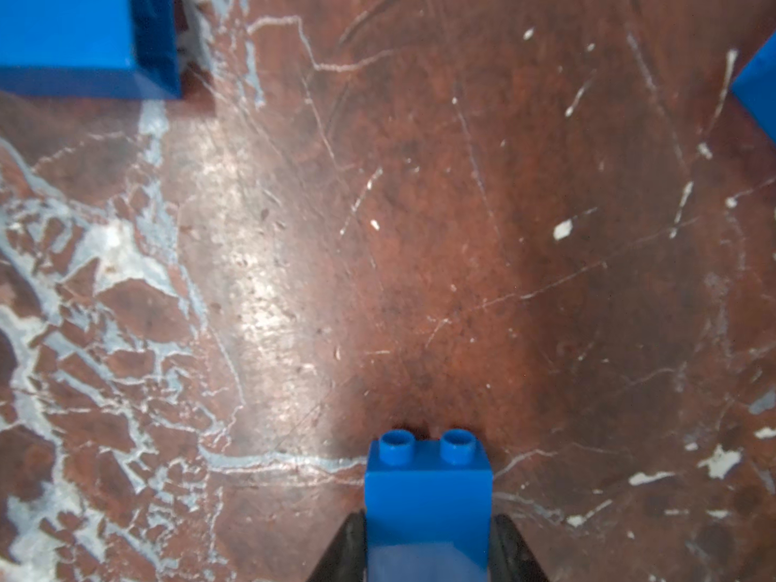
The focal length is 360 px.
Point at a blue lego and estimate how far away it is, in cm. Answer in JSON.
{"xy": [427, 480], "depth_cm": 8.9}
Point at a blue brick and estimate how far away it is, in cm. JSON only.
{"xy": [34, 47], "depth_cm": 6.9}
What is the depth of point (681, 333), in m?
0.102
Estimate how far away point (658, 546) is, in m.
0.114
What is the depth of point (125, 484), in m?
0.102
